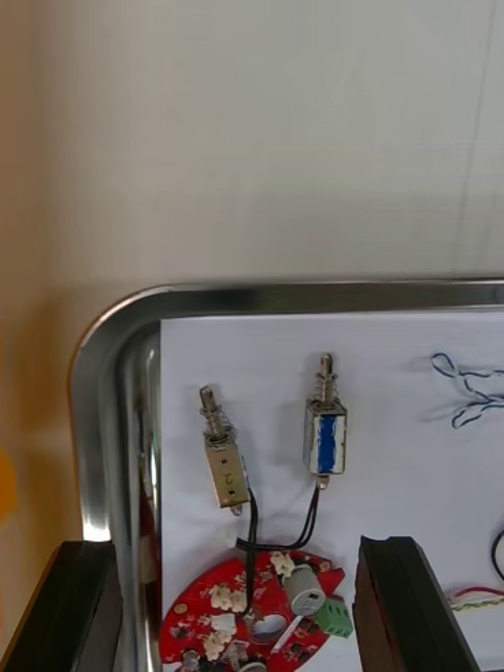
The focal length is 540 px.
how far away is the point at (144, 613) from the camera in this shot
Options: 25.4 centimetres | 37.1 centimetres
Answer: 25.4 centimetres
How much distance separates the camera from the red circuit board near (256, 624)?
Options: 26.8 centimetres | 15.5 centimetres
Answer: 26.8 centimetres
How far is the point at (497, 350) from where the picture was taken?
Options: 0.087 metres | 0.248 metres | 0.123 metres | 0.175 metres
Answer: 0.248 metres
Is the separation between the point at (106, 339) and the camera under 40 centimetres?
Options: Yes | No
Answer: Yes
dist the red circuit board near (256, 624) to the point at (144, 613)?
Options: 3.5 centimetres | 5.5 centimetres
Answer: 5.5 centimetres
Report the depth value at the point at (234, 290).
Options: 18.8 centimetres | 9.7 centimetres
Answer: 18.8 centimetres
